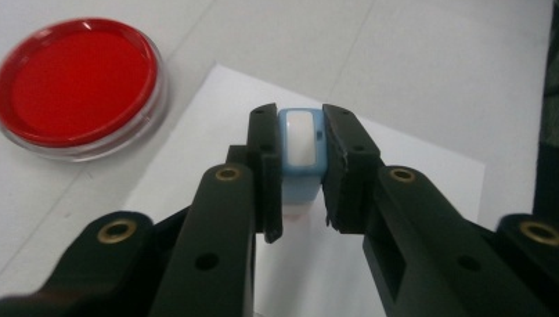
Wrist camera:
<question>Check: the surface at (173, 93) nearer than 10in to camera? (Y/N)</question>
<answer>Y</answer>
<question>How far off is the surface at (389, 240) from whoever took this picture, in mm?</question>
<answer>78mm</answer>
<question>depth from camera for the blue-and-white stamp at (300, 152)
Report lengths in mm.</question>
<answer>101mm</answer>
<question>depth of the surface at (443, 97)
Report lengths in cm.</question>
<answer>16.6cm</answer>
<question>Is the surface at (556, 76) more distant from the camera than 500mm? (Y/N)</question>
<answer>Y</answer>
